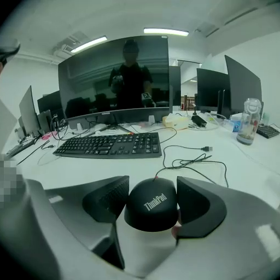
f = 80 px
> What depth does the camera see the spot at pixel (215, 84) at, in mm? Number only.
484
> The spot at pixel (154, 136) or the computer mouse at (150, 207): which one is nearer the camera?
computer mouse at (150, 207)
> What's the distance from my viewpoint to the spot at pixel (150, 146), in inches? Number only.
9.3
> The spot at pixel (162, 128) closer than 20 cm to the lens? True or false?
False.
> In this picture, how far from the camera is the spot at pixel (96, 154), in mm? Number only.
244
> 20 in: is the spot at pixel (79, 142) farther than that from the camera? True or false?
False.
